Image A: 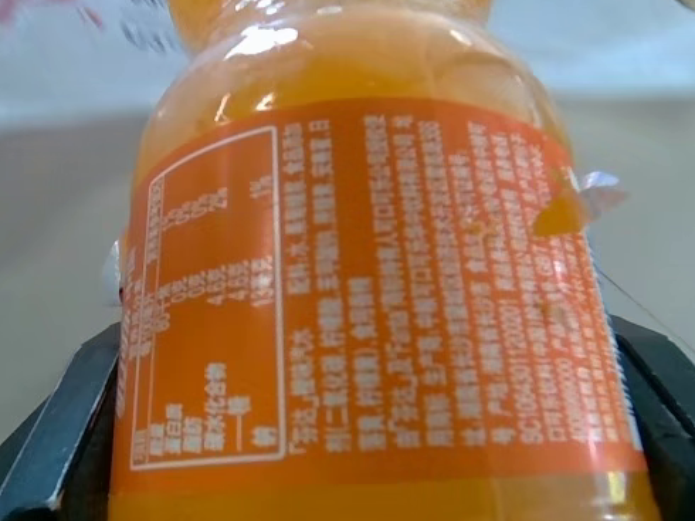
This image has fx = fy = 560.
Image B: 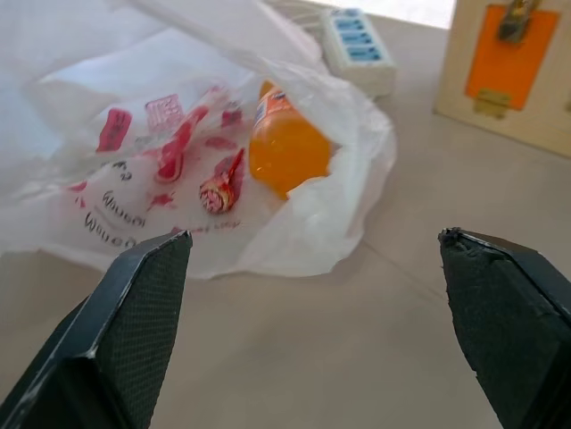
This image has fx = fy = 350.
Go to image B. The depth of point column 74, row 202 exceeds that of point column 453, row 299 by 14 cm.
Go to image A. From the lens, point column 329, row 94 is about 6 cm away.
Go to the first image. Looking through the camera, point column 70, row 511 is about 6 cm away.
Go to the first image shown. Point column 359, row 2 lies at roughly 7 cm from the camera.
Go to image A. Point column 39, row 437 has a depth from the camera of 6 cm.
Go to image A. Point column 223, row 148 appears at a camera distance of 6 cm.
